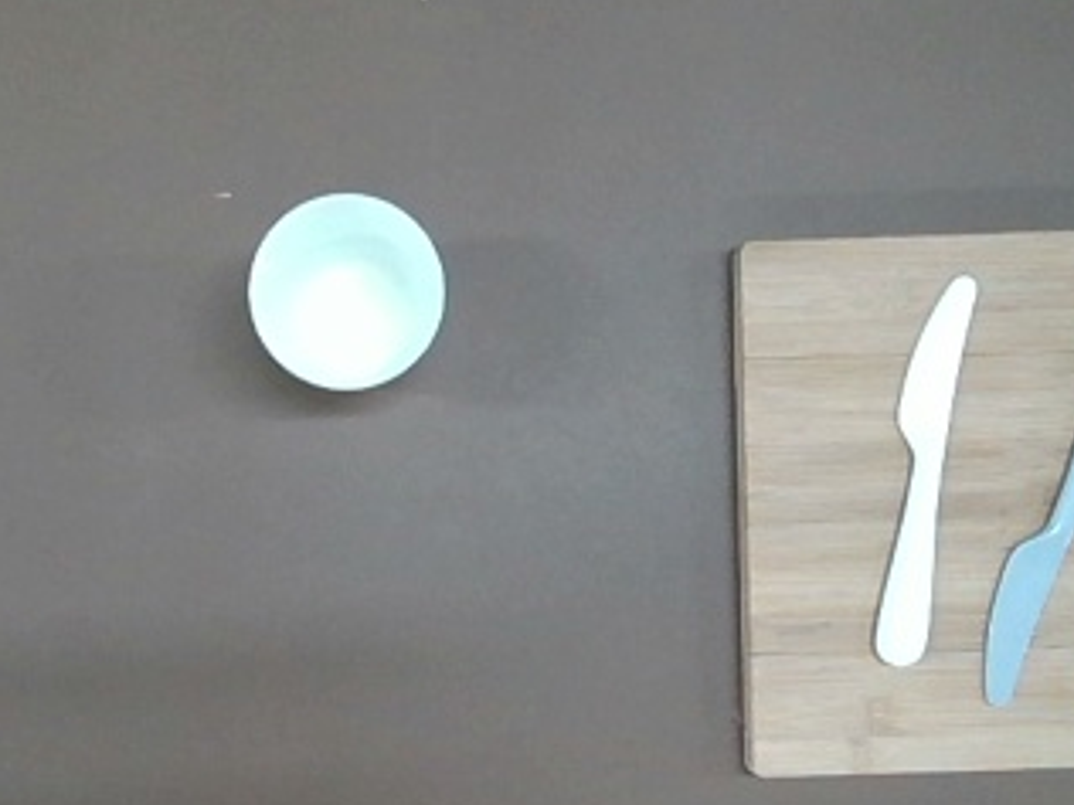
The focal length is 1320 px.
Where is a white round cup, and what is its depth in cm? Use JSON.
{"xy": [344, 273], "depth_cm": 54.4}
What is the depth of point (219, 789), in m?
0.600
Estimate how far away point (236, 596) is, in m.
0.597
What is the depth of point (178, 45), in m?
0.590
